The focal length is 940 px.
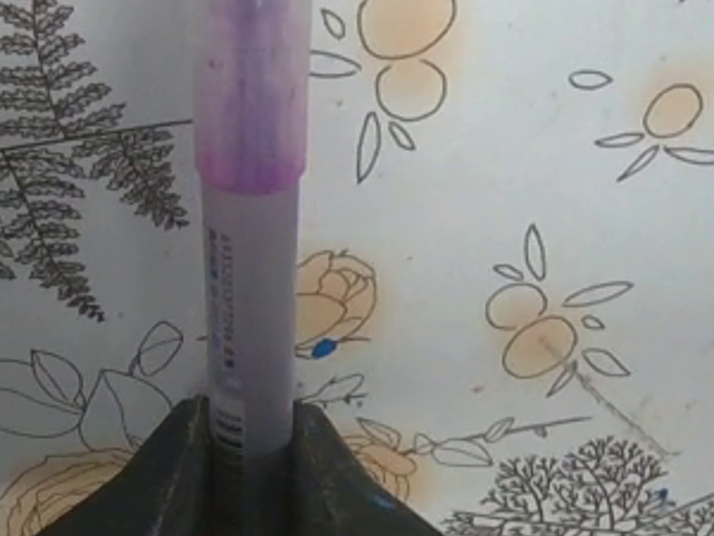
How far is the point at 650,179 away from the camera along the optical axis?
144 millimetres

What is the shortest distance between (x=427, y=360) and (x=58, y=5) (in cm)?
7.8

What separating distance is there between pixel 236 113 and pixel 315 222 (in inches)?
1.08

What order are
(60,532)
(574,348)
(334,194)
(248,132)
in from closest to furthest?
(60,532)
(248,132)
(334,194)
(574,348)

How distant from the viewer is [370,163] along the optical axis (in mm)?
132

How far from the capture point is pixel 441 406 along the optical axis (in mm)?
157

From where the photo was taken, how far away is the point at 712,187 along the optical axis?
0.15 metres

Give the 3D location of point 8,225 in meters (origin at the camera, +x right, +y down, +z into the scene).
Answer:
(-0.048, -0.006, 0.124)

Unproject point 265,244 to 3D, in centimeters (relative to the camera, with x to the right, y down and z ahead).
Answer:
(-1.1, -0.3, 11.4)

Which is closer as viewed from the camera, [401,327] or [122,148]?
[122,148]

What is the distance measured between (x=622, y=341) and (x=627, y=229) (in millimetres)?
21

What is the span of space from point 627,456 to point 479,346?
4.2cm

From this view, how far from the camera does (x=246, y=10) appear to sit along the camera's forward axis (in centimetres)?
10.7

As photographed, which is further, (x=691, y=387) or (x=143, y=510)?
(x=691, y=387)

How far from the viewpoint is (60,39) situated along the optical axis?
113mm

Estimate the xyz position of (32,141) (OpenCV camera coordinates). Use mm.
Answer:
(-42, -16, 119)

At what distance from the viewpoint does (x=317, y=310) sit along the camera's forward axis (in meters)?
0.14

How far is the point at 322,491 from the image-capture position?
0.10 m

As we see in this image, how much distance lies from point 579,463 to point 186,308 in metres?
0.08

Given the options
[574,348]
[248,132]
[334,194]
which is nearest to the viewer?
[248,132]

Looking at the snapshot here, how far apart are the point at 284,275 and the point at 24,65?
0.04m

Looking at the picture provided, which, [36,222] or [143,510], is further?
[36,222]

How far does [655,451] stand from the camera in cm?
17.4
